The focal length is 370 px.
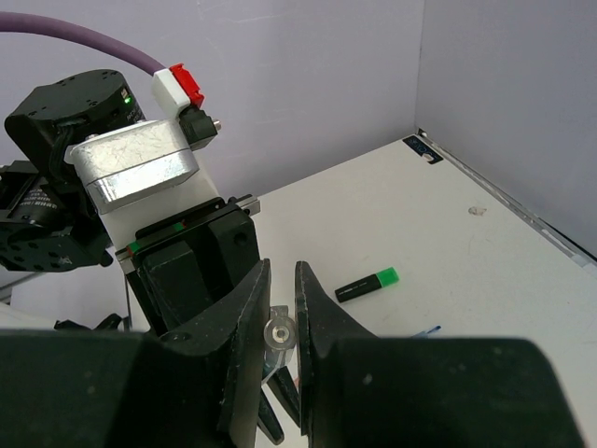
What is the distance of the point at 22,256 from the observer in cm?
24.9

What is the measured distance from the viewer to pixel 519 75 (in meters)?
0.590

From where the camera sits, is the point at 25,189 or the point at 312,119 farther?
the point at 312,119

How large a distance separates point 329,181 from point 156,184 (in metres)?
0.608

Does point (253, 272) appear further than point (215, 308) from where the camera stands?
Yes

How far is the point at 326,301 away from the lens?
10.1 cm

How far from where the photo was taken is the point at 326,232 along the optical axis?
0.661 meters

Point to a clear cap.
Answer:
(280, 334)

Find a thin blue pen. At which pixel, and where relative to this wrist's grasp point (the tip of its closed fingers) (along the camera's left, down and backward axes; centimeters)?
(433, 329), offset (-19.8, 12.7, -36.9)

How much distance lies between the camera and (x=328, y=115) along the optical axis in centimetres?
79.5

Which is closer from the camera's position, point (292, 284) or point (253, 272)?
point (253, 272)

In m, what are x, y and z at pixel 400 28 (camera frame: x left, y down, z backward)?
(-0.202, -0.400, -0.720)

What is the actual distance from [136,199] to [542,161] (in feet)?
2.226

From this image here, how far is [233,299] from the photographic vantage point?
0.334 ft

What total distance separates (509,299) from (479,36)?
1.461 feet

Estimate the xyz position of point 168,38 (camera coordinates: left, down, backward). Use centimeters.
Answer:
(20.7, -30.2, -57.3)

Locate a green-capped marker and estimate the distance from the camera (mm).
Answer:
(367, 285), 560 mm

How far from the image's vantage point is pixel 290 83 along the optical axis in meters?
0.708

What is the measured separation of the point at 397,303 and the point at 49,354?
55.7 centimetres

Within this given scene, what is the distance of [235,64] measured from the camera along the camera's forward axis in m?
0.642
